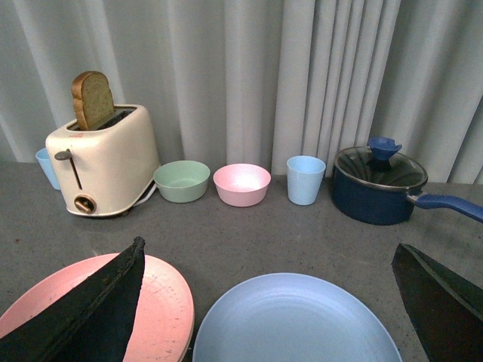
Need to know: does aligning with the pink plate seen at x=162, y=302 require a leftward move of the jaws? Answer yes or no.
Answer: Yes
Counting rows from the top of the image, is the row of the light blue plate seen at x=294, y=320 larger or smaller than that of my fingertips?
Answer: Larger
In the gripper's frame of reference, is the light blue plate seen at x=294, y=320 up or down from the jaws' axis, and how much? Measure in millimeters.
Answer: 274 millimeters down
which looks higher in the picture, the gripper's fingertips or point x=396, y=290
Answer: The gripper's fingertips
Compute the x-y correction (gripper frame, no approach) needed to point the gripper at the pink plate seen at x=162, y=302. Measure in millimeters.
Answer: 114 millimeters left, then 265 millimeters down
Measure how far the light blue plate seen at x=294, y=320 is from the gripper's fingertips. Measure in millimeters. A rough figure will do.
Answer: Approximately 328 millimeters
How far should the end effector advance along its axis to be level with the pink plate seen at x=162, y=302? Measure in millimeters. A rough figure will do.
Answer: Approximately 189 millimeters
